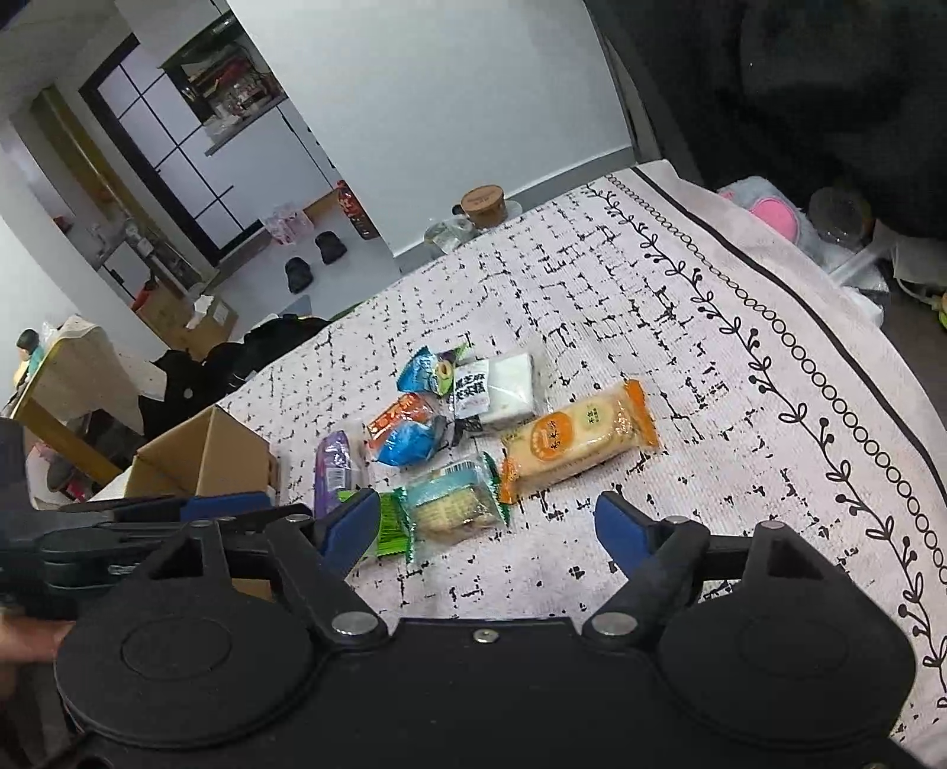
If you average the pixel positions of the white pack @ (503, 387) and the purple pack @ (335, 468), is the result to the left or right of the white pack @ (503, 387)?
left

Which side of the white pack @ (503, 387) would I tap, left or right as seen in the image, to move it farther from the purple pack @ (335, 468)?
left

